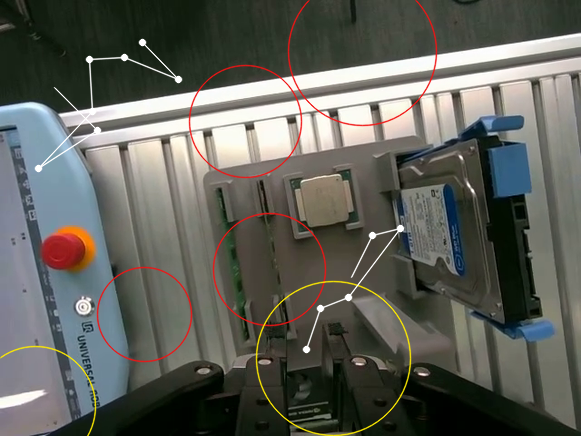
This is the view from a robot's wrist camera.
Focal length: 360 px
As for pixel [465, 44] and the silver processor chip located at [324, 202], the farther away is pixel [465, 44].
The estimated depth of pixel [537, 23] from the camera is 1220 mm.
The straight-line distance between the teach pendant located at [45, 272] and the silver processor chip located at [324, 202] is 245 mm.
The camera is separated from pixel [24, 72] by 1145 mm.
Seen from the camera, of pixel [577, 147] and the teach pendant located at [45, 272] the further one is pixel [577, 147].
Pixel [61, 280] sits 296 mm from the camera.
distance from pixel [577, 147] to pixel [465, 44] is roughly 1061 mm
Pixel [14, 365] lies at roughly 305 mm from the camera.
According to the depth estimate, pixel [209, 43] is 1164 mm from the camera.
